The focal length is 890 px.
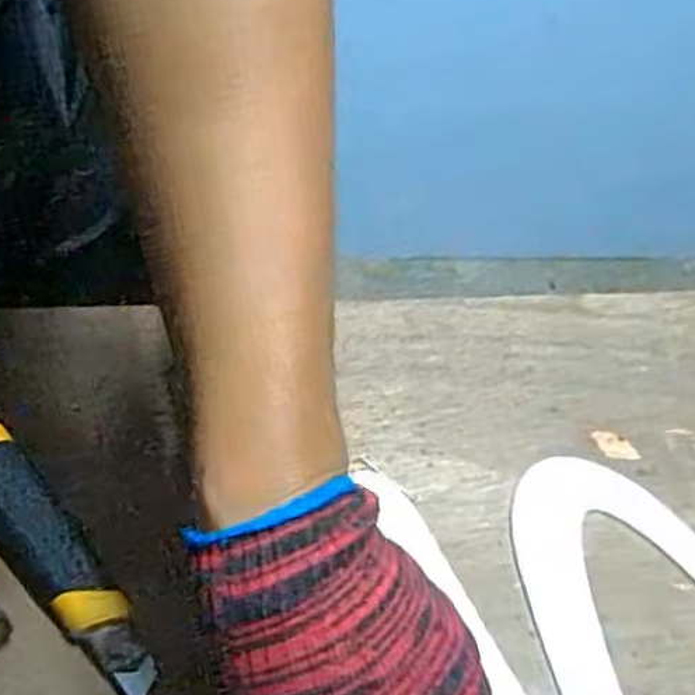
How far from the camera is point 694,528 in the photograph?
417mm

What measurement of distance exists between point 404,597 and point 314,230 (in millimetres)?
122

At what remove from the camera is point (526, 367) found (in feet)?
1.532

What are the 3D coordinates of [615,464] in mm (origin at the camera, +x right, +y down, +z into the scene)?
(126, 58, 435)

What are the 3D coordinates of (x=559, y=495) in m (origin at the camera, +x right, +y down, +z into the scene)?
(0.097, 0.071, 0.421)

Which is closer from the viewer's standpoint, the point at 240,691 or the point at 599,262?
the point at 240,691

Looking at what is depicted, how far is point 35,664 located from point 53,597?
0.030 meters

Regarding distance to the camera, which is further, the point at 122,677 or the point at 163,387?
the point at 163,387

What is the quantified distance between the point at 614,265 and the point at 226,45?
4.282 ft

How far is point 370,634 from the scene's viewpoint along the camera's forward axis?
0.261 meters

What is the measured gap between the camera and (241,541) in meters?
0.262

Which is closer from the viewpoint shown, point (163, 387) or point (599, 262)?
point (163, 387)

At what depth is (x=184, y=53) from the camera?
28.9 cm

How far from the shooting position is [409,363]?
1.537 feet

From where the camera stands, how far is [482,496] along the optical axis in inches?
16.60

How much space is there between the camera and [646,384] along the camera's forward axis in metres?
0.467

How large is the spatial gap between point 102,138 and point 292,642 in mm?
331

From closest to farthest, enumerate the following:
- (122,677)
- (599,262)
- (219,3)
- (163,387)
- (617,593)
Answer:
(219,3) < (122,677) < (617,593) < (163,387) < (599,262)

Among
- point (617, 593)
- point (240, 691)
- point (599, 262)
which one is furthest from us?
point (599, 262)

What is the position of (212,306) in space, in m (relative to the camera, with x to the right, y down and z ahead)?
(-0.044, -0.012, 0.285)

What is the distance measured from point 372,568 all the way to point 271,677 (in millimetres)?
46

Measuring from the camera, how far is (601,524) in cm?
41.0

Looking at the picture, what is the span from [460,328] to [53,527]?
0.766 ft
